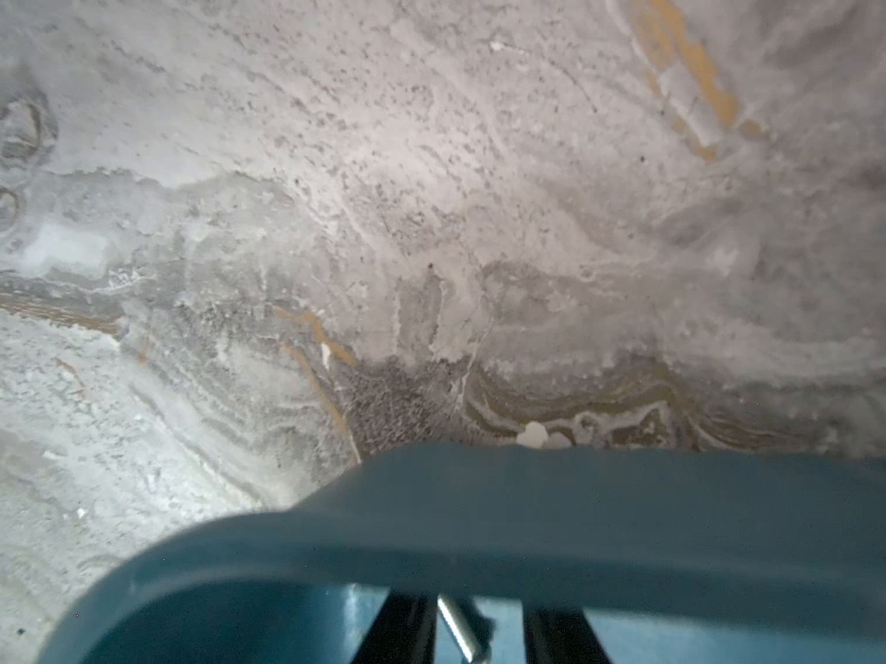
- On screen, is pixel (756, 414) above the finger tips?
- Yes.
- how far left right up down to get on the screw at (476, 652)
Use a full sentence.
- To line the gripper up with the screw at (476, 652), it should move 0.3 centimetres to the left and 3.0 centimetres down.
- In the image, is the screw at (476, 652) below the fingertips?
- Yes.
